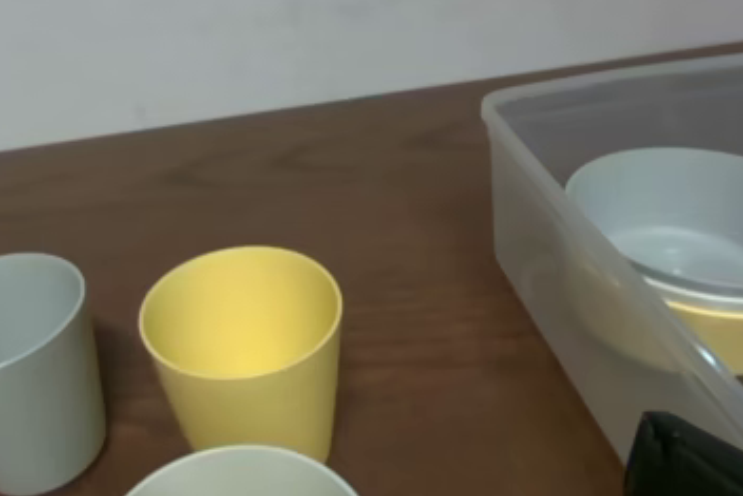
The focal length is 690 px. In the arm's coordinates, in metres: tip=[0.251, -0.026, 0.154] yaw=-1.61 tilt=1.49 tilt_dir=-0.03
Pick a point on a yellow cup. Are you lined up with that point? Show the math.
Yellow cup: pixel (241, 313)
Spot straight below the gripper: below the image
Error right in the image ≈ -0.029 m
Error up in the image ≈ 0.169 m
Image right, in the arm's axes = (cos(yaw), sin(yaw)) = (cos(-1.61), sin(-1.61)) = (-0.039, -0.999)
Image up, in the arm's axes = (-sin(yaw), cos(yaw)) = (0.999, -0.039)
Move = error right × image right + error up × image up = -0.029 × (-0.039, -0.999) + 0.169 × (0.999, -0.039) = (0.170, 0.022) m
New position = tip + move = (0.251, -0.026) + (0.170, 0.022) = (0.421, -0.004) m
Length of the move = √(0.170² + 0.022²) = 0.171 m
Lined up (within 0.02 m)? 0.171 ≥ 0.02, so no
